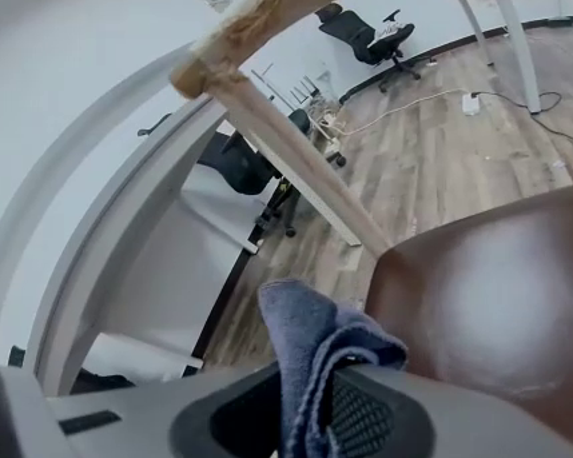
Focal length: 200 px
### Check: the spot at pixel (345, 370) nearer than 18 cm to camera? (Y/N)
Y.

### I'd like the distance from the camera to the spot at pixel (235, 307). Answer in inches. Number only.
49.5

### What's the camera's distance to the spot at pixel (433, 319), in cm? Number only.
13.2

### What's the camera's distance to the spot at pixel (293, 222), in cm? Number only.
136.1

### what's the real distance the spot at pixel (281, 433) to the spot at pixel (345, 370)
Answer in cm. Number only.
4.8

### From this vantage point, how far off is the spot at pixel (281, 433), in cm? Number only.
6.9

